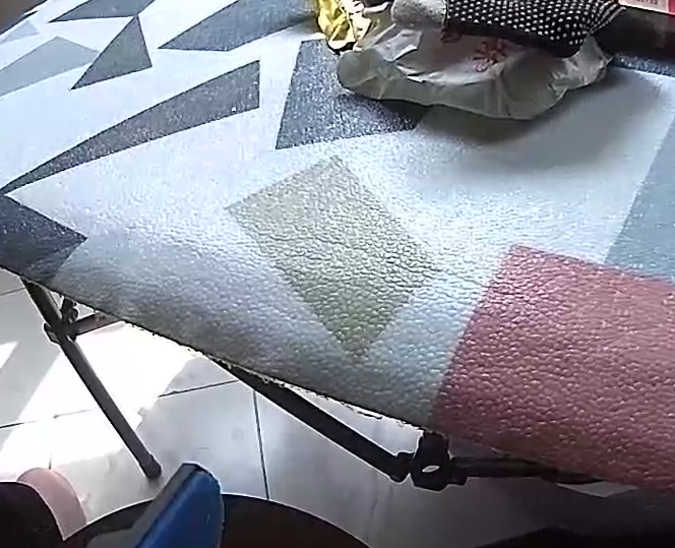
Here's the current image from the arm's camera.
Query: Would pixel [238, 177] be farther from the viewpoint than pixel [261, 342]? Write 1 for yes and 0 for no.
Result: 1
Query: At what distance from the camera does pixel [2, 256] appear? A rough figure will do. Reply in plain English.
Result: I'd say 25 cm.
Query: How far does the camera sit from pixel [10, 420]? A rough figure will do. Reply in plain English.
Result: It's 81 cm away.
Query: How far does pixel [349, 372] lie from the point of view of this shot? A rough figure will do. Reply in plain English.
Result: 18 cm or so.
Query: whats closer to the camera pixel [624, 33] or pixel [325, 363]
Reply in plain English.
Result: The nearer one is pixel [325, 363].
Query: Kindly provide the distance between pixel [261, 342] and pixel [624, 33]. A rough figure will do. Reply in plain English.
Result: The distance is about 27 cm.
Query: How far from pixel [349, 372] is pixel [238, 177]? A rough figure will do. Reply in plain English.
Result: Roughly 11 cm in a straight line.
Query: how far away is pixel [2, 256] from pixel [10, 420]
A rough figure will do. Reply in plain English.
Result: I'd say 69 cm.
